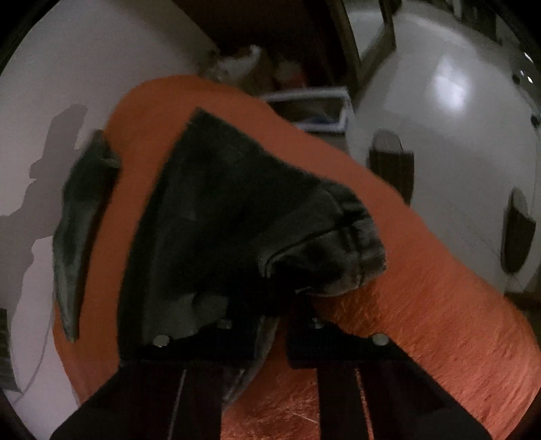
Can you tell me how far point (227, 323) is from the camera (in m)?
0.088

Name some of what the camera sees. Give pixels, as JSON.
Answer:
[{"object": "wall", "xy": [50, 149]}, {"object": "floor", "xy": [449, 87]}]

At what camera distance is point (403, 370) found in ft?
0.169

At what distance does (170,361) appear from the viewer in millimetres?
60

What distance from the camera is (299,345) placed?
0.249 feet

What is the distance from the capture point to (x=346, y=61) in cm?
48.0

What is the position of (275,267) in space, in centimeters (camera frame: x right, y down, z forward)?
(0.4, 2.2, 12.0)

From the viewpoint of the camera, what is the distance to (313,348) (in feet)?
0.240

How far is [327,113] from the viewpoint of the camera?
514 millimetres

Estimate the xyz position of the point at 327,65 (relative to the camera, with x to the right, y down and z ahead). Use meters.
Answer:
(0.192, -0.537, 0.508)

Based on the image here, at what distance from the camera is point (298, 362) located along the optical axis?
0.068 meters
